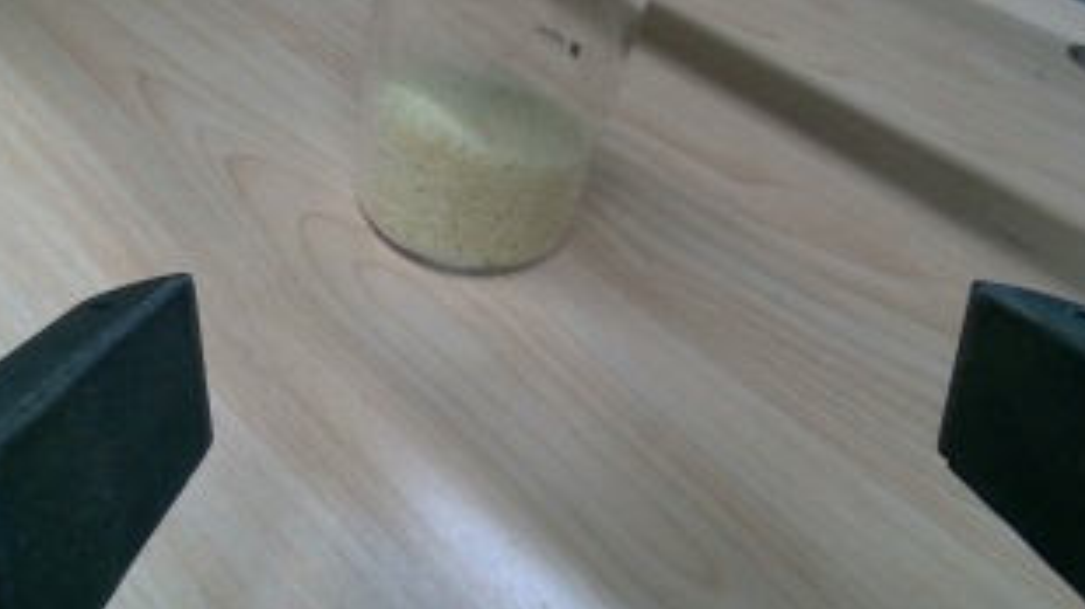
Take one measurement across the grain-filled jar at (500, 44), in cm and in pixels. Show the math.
Physical span ≈ 5.4 cm
Endpoints: (372, 34), (627, 55)
Span in the image = √((627 − 372)² + (55 − 34)²) = 256 px
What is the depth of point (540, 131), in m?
0.16
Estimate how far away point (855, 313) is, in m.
0.20
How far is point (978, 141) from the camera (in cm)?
28.5
